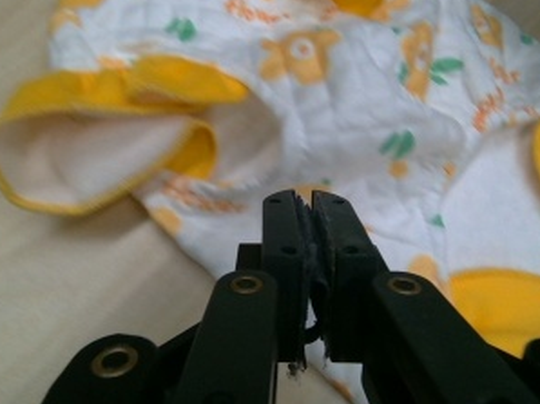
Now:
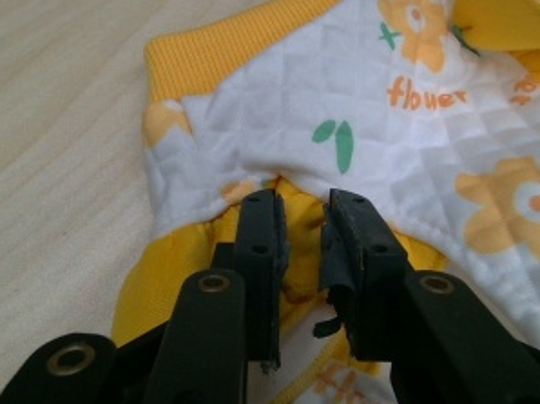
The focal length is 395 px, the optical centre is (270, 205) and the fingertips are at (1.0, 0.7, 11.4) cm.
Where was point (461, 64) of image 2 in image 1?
out of view
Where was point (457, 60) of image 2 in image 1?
out of view
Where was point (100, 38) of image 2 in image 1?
out of view
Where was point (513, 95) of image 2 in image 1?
[322, 15]
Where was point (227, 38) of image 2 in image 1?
out of view
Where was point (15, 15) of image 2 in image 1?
out of view
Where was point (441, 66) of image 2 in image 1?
out of view
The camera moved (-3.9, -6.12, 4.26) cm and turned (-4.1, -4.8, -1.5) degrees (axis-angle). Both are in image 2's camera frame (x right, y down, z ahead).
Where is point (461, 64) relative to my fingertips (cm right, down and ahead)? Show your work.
Same point in image 1: out of view, so can't triangulate
Estimated depth ≈ 12.5 cm
Right of the camera = (x - centre x) · depth / focal length = (461 - 270) · 12.5 / 395 = 6.0 cm
Down from the camera = (y - centre y) · depth / focal length = (64 - 205) · 12.5 / 395 = -4.5 cm
Offset = (right, down, depth) - fingertips = (6.0, -4.5, 12.5) - (1.0, 0.7, 11.4) = (5.0, -5.2, 1.1) cm
Between the fingers? no
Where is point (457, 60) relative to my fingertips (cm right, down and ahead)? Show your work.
Same point in image 1: out of view, so can't triangulate
Estimated depth ≈ 12.5 cm
Right of the camera = (x - centre x) · depth / focal length = (457 - 270) · 12.5 / 395 = 5.9 cm
Down from the camera = (y - centre y) · depth / focal length = (60 - 205) · 12.5 / 395 = -4.6 cm
Offset = (right, down, depth) - fingertips = (5.9, -4.6, 12.5) - (1.0, 0.7, 11.4) = (4.9, -5.3, 1.1) cm
Between the fingers? no
